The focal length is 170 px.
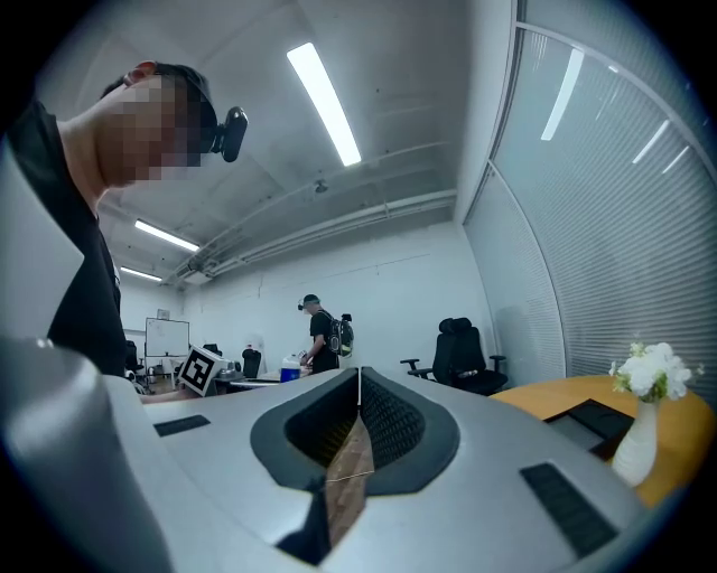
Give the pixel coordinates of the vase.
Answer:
[641,435]

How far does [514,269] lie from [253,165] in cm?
355.6

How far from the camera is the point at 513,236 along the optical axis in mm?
1084

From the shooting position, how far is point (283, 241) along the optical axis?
100.34 inches

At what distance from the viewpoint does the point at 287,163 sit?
2180mm

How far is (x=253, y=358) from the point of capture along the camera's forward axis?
225.0 cm

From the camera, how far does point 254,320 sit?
303.1cm

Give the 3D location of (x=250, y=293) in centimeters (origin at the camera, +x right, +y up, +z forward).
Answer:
(-232.7, -18.1, 324.1)

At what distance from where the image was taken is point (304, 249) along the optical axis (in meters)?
3.090

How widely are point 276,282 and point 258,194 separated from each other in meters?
1.687

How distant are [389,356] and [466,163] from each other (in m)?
2.548

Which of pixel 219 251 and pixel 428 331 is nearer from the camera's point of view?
pixel 428 331

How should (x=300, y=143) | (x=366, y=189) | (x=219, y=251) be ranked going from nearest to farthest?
(x=300, y=143), (x=366, y=189), (x=219, y=251)

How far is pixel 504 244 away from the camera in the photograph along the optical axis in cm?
124.0

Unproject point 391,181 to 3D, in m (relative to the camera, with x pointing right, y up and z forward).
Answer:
(0.533, 1.735, 2.554)

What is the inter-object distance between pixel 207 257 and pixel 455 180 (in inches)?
201.04

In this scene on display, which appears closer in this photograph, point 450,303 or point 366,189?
point 450,303

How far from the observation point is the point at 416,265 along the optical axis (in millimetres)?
2403
